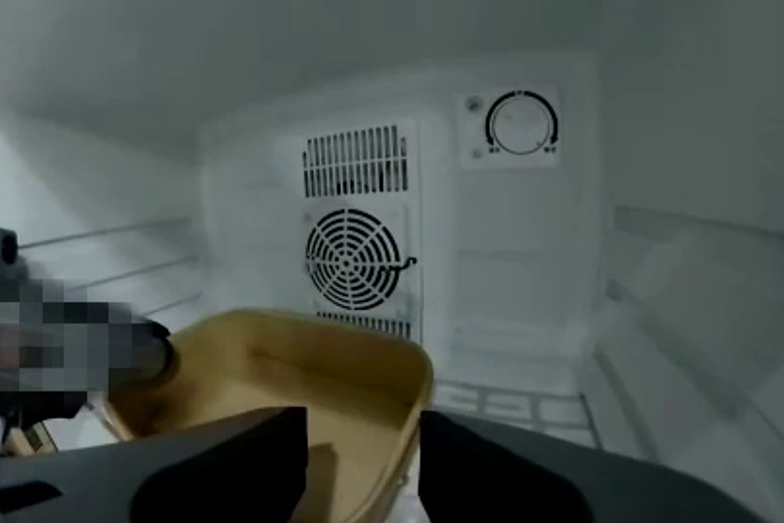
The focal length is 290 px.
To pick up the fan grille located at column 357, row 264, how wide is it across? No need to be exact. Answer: 8 cm
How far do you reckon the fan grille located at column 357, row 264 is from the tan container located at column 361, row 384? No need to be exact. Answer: 10 cm
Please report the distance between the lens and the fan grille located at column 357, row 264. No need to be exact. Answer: 22 cm
